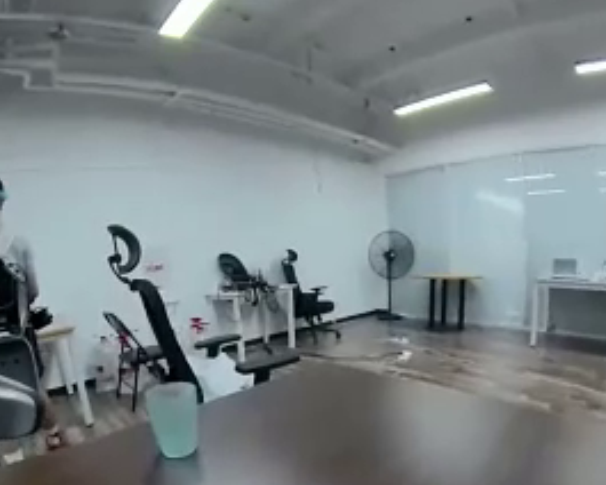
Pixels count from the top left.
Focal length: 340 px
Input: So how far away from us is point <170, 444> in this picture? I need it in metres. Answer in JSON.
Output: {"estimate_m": 0.410}
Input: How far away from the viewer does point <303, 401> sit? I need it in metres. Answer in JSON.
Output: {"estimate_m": 0.615}
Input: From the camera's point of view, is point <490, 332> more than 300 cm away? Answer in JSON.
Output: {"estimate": true}
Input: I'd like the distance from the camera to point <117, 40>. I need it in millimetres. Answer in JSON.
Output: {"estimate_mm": 2823}
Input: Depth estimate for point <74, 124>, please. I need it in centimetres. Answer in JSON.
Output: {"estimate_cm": 294.8}
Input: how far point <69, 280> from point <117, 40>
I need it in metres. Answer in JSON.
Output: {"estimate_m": 2.240}
